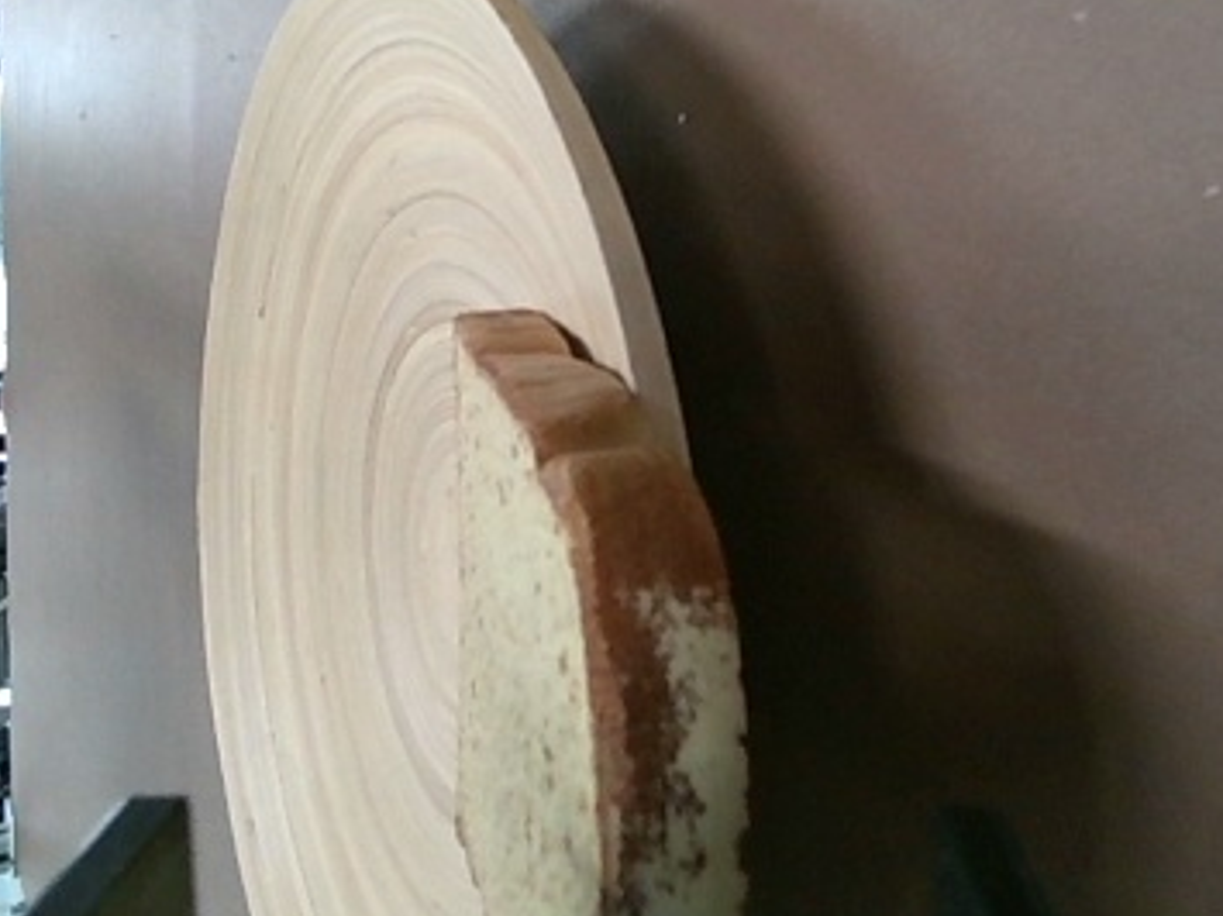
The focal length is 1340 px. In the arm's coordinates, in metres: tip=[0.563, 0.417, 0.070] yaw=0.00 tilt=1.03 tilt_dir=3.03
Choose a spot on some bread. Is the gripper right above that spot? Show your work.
Bread: pixel (601, 673)
Going straight down, the gripper lands at: (573, 838)
Error right in the image ≈ 0.009 m
Error up in the image ≈ 0.022 m
Image right, in the arm's axes = (cos(yaw), sin(yaw)) = (cos(0.00), sin(0.00)) = (1.000, 0.000)
Image up, in the arm's axes = (-sin(yaw), cos(yaw)) = (0.000, 1.000)
Move = error right × image right + error up × image up = 0.009 × (1.000, 0.000) + 0.022 × (0.000, 1.000) = (0.009, 0.022) m
New position = tip + move = (0.563, 0.417) + (0.009, 0.022) = (0.572, 0.439) m
Distance to move = √(0.009² + 0.022²) = 0.024 m
Lined up (within 0.02 m)? 0.024 ≥ 0.02, so no
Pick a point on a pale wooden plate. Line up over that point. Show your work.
Pale wooden plate: pixel (418, 177)
Going straight down, the gripper lands at: (573, 838)
Error right in the image ≈ -0.142 m
Error up in the image ≈ 0.097 m
Image right, in the arm's axes = (cos(yaw), sin(yaw)) = (cos(0.00), sin(0.00)) = (1.000, 0.000)
Image up, in the arm's axes = (-sin(yaw), cos(yaw)) = (0.000, 1.000)
Move = error right × image right + error up × image up = -0.142 × (1.000, 0.000) + 0.097 × (0.000, 1.000) = (-0.142, 0.097) m
New position = tip + move = (0.563, 0.417) + (-0.142, 0.097) = (0.421, 0.514) m
Distance to move = √((-0.142)² + 0.097²) = 0.172 m
Lined up to begin with (within 0.02 m)? 0.172 ≥ 0.02, so no
